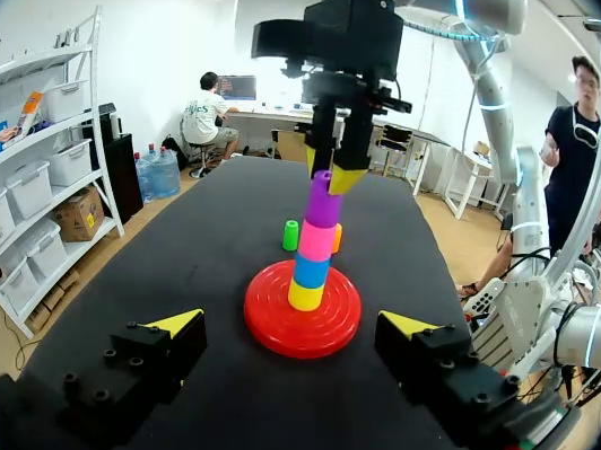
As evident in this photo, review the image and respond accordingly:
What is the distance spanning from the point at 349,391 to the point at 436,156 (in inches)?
122.37

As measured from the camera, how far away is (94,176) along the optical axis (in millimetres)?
1071

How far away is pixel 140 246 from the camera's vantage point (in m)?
0.399

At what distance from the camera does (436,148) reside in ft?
8.425

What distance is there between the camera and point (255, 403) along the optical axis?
210 millimetres

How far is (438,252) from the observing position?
504mm

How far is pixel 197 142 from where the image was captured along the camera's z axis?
6.914ft

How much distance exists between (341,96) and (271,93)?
3146 mm

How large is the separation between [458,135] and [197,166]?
11.116 feet

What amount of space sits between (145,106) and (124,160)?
2.646 ft

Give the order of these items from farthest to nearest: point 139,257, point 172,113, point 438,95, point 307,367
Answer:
point 438,95 → point 172,113 → point 139,257 → point 307,367

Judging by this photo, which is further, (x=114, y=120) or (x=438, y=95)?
(x=438, y=95)

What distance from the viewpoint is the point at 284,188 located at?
0.688 meters

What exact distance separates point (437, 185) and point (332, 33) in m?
3.092

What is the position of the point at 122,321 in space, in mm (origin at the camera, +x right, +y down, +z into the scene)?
(-260, 143, 256)

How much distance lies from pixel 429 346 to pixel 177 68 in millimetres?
3068

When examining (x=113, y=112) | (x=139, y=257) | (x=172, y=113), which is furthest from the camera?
(x=172, y=113)

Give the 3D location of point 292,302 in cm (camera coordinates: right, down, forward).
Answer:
(-1.1, 10.6, 31.3)

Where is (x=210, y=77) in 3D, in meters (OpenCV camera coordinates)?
(-0.910, -1.539, 1.992)

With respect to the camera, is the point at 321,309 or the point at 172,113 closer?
the point at 321,309

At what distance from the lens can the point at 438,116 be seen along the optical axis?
2544 millimetres

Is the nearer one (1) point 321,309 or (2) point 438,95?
(1) point 321,309

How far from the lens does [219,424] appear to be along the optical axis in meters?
0.179
